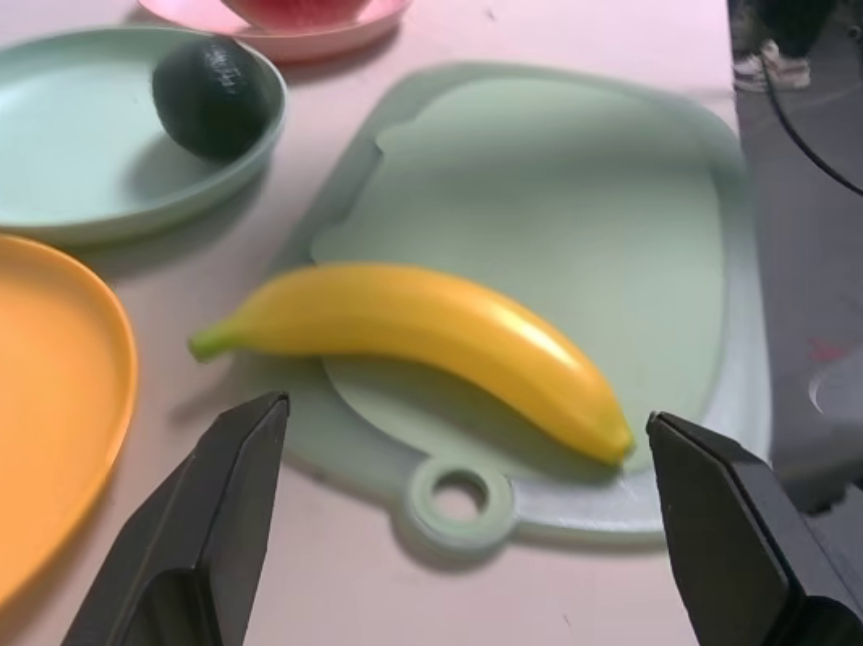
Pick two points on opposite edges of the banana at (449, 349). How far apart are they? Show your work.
Real span ≈ 12.9 cm
Endpoints: (248, 297), (614, 393)
Span in pixels = √((614 - 248)² + (393 - 297)²) = 378 px
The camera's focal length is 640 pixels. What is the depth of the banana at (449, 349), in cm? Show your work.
Distance from the camera = focal length × real span / span in pixels = 640 × 12.9 / 378 = 21.8 cm
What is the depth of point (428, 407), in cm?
23.0
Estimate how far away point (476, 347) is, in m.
0.215
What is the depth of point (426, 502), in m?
0.205
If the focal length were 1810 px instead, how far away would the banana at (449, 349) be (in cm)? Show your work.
Distance from the camera = focal length × real span / span in pixels = 1810 × 12.9 / 378 = 61.8 cm
